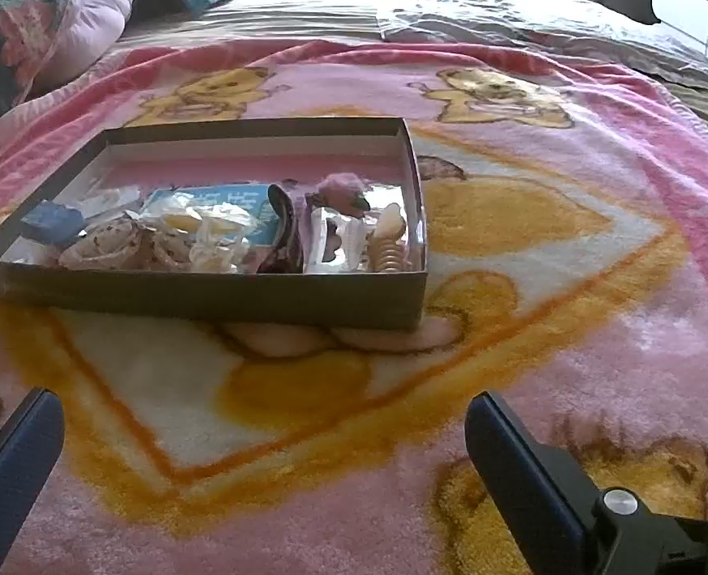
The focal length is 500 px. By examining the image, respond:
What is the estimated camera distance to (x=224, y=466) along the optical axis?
20.9cm

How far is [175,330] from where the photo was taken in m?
0.278

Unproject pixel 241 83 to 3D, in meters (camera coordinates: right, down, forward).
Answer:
(-0.149, -0.284, 0.637)

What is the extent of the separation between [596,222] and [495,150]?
0.139 m

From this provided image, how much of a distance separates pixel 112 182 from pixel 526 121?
44.3 centimetres

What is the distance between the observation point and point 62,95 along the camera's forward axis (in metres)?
0.616

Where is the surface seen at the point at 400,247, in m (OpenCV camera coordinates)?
(0.030, -0.025, 0.314)

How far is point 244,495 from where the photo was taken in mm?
198

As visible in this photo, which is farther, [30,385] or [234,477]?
[30,385]

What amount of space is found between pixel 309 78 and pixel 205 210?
0.391 metres

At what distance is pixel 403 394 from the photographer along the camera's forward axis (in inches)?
9.74

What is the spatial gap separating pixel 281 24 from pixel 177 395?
3.276 feet

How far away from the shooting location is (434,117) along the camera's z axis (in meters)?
0.520

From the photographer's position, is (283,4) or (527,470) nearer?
(527,470)

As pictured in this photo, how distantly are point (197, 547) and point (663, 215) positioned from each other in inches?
16.48

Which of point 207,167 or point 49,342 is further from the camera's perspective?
point 207,167

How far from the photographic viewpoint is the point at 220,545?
0.584ft

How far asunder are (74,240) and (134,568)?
0.222 metres

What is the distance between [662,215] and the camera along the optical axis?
37.1cm

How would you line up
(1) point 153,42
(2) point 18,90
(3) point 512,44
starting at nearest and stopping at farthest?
1. (2) point 18,90
2. (3) point 512,44
3. (1) point 153,42

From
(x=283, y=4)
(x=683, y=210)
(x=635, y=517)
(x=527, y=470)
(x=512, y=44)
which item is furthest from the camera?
(x=283, y=4)

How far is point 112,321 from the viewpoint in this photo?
0.924 feet

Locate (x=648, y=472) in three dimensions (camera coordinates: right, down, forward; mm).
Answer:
(148, 90, 200)
